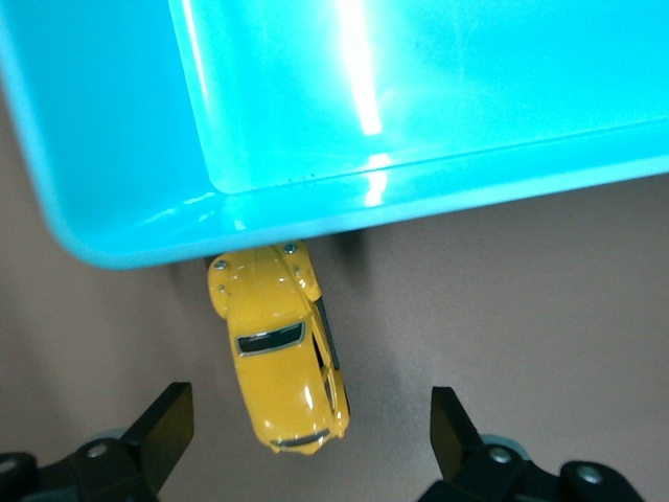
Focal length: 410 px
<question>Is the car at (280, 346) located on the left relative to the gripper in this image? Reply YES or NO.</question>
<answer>YES</answer>
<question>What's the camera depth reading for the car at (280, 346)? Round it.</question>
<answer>Somewhere near 17 centimetres.</answer>
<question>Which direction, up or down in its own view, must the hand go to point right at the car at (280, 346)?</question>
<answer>In the picture, up.</answer>
